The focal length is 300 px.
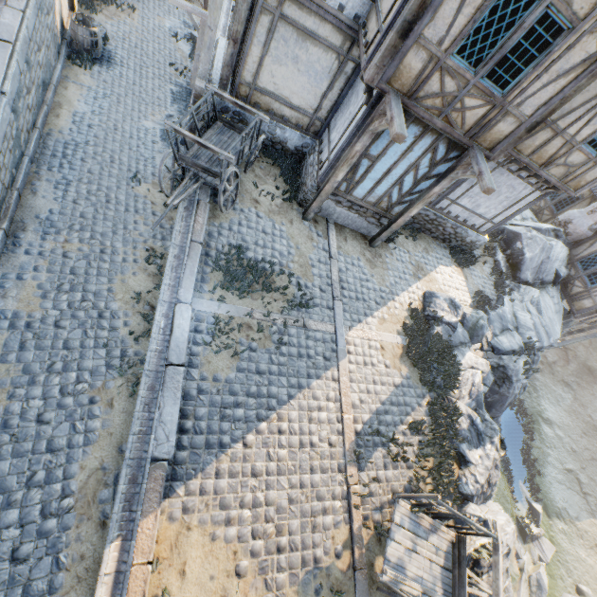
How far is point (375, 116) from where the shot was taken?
672 centimetres

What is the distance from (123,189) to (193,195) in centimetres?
322

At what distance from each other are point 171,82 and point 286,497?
1739cm

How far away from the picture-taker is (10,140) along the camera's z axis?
7.53m

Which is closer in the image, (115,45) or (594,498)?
(115,45)

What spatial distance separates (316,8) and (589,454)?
36719 mm

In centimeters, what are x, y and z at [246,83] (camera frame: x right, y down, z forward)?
(-144, -603, 854)

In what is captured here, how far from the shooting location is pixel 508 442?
77.6ft

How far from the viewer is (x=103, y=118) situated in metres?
11.2

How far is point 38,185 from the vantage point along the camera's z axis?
27.6 feet

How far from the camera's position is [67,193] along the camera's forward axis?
865 cm

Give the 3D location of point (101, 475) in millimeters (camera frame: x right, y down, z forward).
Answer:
(-3535, 3182, 5467)

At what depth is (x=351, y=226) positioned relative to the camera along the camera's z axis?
34.1ft

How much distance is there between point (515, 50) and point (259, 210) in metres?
6.53

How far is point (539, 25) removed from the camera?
5.46 metres

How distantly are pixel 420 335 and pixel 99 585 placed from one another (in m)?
8.85

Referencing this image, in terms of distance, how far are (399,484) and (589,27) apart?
9.89 meters

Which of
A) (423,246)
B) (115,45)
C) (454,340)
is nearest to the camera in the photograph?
(454,340)

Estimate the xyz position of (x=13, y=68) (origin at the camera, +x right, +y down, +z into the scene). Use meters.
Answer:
(-6.81, -5.50, 7.30)

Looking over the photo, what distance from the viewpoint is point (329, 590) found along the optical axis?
5.66 m

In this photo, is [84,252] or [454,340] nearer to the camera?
[84,252]

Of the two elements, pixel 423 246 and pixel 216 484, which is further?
pixel 423 246

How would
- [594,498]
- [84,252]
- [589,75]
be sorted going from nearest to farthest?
[589,75] → [84,252] → [594,498]
